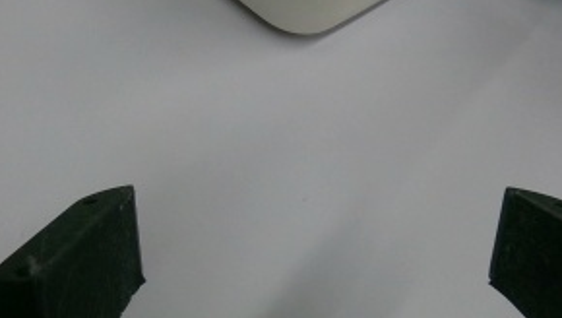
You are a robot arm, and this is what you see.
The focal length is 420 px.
The point at (338,206) has a depth from the camera of 20.0 centimetres.
The camera sees the point at (214,181) at a depth of 19.2 centimetres.
Measured from the camera, the point at (545,4) is 35.6 centimetres away.
As far as I can tell, the point at (270,18) is 24.0 centimetres from the camera.
Along the camera's viewing axis, the point at (167,266) is 16.6 centimetres out.
